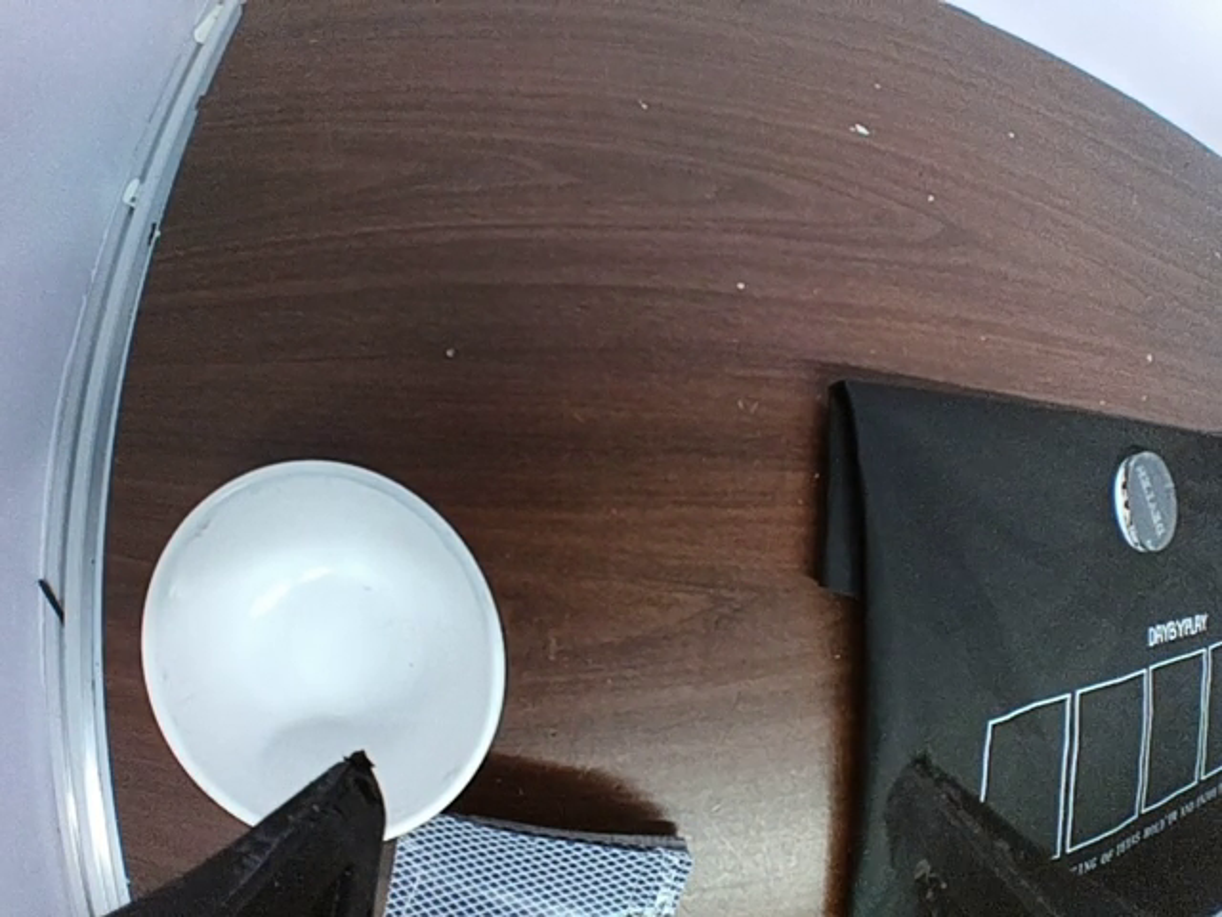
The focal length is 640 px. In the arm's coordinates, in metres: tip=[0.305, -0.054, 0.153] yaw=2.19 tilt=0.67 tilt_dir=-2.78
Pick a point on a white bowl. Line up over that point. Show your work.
White bowl: at (325, 625)
Going straight down, the gripper lands at: (564, 697)
Gap right in the image ≈ -0.087 m
Gap up in the image ≈ 0.024 m
Image right, in the arm's axes = (cos(yaw), sin(yaw)) = (cos(2.19), sin(2.19)) = (-0.580, 0.814)
Image up, in the arm's axes = (-sin(yaw), cos(yaw)) = (-0.814, -0.580)
Move = gap right × image right + gap up × image up = -0.087 × (-0.580, 0.814) + 0.024 × (-0.814, -0.580) = (0.031, -0.085) m
New position = tip + move = (0.305, -0.054) + (0.031, -0.085) = (0.336, -0.139) m
Length of the move = √(0.031² + (-0.085)²) = 0.090 m
Lined up to begin with (within 0.02 m)? 0.090 ≥ 0.02, so no
